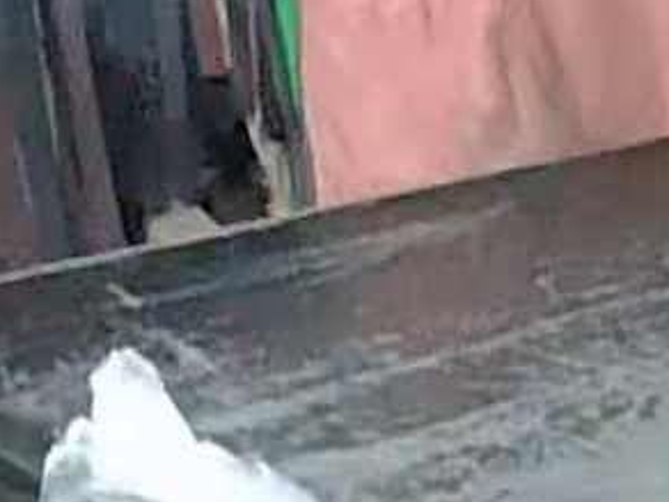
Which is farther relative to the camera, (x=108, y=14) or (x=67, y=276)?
(x=108, y=14)

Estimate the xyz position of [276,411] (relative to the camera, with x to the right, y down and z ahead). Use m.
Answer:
(-0.039, 0.108, 0.952)

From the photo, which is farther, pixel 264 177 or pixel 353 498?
pixel 264 177

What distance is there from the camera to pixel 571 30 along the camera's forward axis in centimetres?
167.7

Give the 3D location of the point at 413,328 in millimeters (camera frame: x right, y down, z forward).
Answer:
(62, 61, 1080)

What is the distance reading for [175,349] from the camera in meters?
1.09

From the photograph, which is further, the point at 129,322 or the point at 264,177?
the point at 264,177

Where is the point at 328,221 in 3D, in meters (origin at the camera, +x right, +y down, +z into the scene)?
(-0.006, -0.030, 1.406)

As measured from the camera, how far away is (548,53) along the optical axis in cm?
167.4

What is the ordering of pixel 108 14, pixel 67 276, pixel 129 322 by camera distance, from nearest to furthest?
pixel 129 322 → pixel 67 276 → pixel 108 14

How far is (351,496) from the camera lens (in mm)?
791

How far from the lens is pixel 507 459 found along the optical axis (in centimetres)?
81.9

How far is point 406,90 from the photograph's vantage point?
1643 mm

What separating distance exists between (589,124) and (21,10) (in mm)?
679

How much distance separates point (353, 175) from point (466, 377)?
27.90 inches

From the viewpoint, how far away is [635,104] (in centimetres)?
168.4

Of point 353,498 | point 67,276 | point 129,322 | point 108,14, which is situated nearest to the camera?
point 353,498

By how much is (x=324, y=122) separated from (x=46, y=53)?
330 millimetres

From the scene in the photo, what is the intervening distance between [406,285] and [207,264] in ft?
0.76

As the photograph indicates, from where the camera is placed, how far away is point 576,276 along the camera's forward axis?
1135mm

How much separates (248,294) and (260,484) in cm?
52.9

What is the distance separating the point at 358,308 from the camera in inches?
45.12

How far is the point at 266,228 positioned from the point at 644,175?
0.39 metres
